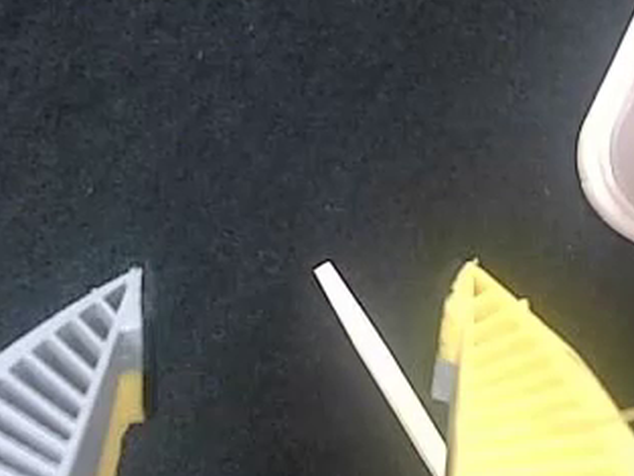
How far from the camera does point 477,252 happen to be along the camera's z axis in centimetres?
20.6

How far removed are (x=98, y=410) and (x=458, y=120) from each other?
0.130m

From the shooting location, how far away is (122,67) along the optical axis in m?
0.194

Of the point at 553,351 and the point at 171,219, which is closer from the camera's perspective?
the point at 553,351

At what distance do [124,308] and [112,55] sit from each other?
0.090 m

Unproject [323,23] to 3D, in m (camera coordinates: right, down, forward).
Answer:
(0.001, -0.049, 0.207)

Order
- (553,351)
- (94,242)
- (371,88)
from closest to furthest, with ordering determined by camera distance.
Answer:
1. (553,351)
2. (94,242)
3. (371,88)

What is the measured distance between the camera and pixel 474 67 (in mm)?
214

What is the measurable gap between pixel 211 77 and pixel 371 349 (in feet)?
0.221

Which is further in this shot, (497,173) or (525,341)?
(497,173)

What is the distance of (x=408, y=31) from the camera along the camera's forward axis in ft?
0.694

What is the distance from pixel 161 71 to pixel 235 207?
3.4 centimetres

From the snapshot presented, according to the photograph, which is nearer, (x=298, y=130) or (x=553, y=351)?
(x=553, y=351)

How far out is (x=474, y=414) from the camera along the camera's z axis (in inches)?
4.11

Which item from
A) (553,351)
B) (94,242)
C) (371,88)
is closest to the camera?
(553,351)

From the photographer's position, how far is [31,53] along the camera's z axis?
7.46 inches

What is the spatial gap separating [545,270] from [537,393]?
106mm

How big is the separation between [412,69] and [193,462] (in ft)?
0.322

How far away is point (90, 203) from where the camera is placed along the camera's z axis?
0.187m

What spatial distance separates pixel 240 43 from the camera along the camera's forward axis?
0.201 m

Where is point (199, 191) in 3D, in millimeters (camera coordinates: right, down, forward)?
(-25, -10, 193)

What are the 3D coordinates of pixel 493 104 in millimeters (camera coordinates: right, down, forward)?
(40, -31, 214)

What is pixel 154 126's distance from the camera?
0.193 m
